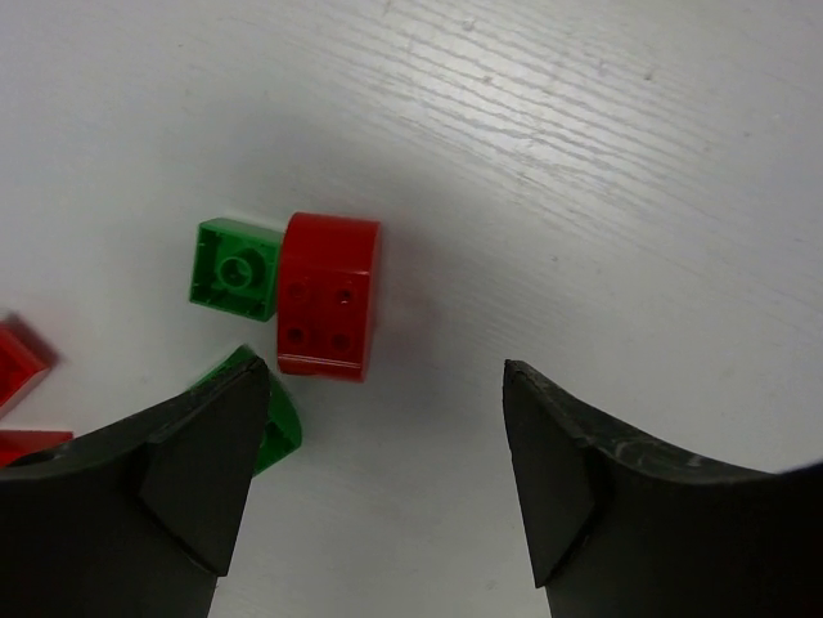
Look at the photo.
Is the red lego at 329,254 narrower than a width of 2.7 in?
yes
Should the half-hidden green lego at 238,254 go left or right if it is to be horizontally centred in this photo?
right
